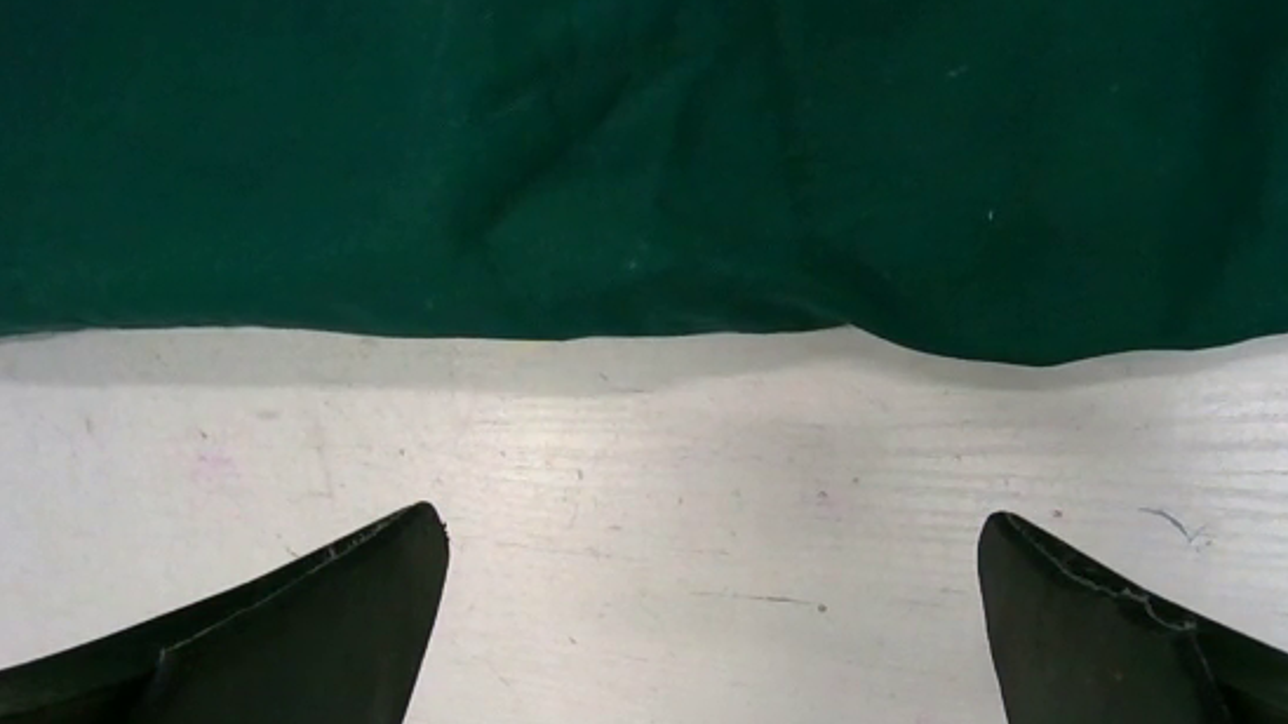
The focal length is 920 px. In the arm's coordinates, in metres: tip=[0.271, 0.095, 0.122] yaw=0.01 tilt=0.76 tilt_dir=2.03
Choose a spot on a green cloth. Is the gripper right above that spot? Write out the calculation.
Green cloth: at (1021, 106)
Spot straight below the gripper: (883, 407)
Offset right in the picture ≈ 0.035 m
Offset up in the picture ≈ 0.073 m
Picture right, in the arm's axes = (cos(yaw), sin(yaw)) = (cos(0.01), sin(0.01)) = (1.000, 0.010)
Picture up, in the arm's axes = (-sin(yaw), cos(yaw)) = (-0.010, 1.000)
Move = offset right · picture right + offset up · picture up = 0.035 · (1.000, 0.010) + 0.073 · (-0.010, 1.000) = (0.034, 0.073) m
Target = tip + move = (0.271, 0.095) + (0.034, 0.073) = (0.305, 0.168) m
Distance to move = √(0.034² + 0.073²) = 0.081 m
Lined up (within 0.02 m)? 0.081 ≥ 0.02, so no
